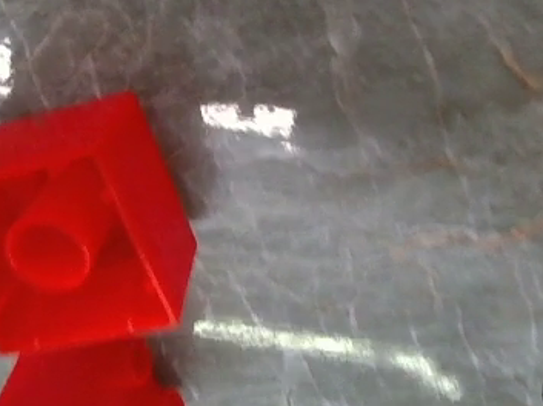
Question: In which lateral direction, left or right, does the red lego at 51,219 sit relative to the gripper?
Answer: left

